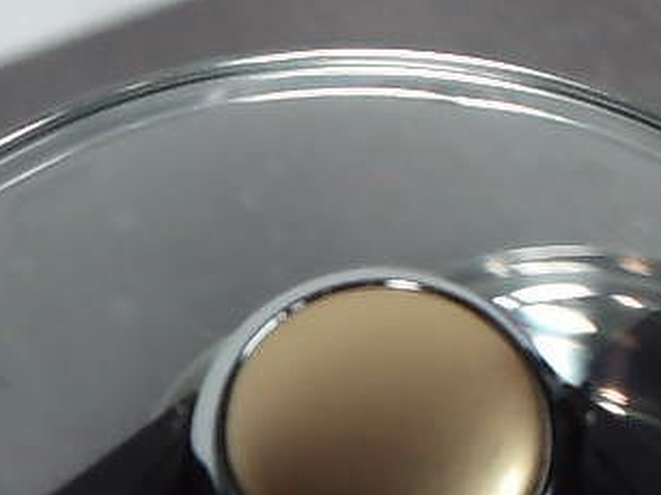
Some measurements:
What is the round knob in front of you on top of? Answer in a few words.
a clear glass lid
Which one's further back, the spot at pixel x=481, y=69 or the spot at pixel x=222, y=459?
spot at pixel x=481, y=69
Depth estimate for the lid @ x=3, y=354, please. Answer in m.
0.180
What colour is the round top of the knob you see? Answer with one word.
Gold
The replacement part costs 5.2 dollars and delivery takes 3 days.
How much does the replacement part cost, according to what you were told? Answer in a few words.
5.2 dollars
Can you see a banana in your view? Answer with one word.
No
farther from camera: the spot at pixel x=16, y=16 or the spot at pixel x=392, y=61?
spot at pixel x=16, y=16
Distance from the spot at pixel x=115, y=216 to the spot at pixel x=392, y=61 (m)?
0.060
